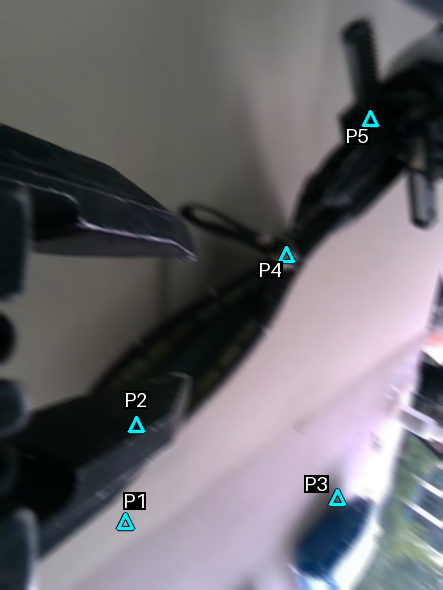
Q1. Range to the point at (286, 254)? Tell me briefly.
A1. Roughly 17.4 centimetres.

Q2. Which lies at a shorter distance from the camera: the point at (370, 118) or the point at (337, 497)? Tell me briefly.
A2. the point at (370, 118)

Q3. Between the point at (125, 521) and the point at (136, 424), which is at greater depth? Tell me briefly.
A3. My answer is the point at (125, 521).

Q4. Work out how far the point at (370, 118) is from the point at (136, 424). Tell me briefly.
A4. Somewhere around 19.3 centimetres.

